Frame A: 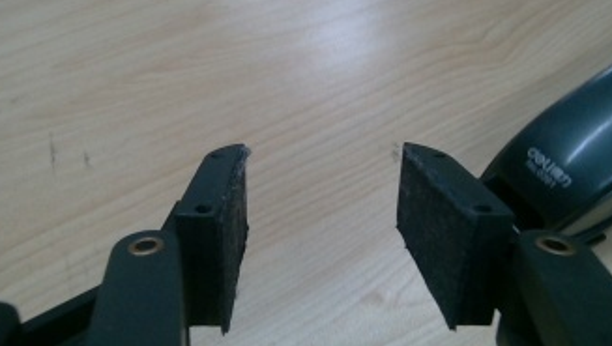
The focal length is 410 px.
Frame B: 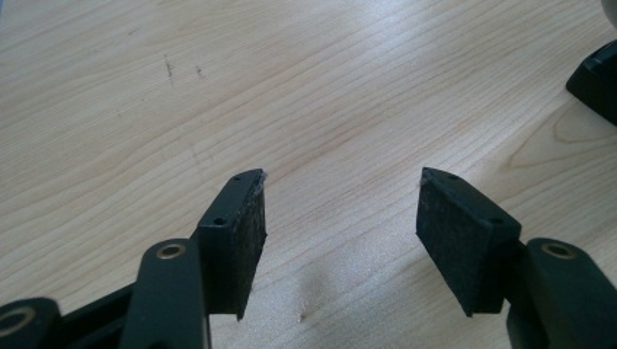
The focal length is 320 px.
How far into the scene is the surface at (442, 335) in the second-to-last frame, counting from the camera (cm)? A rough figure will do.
18
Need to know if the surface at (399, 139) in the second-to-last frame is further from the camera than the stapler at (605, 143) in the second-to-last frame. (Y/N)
Y
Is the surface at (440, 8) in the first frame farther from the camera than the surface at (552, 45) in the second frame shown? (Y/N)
Y
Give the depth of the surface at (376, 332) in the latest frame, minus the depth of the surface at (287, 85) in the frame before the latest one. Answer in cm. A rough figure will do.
-16
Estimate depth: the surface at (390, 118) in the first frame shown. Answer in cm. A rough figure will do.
26
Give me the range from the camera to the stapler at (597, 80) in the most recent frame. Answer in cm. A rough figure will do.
15
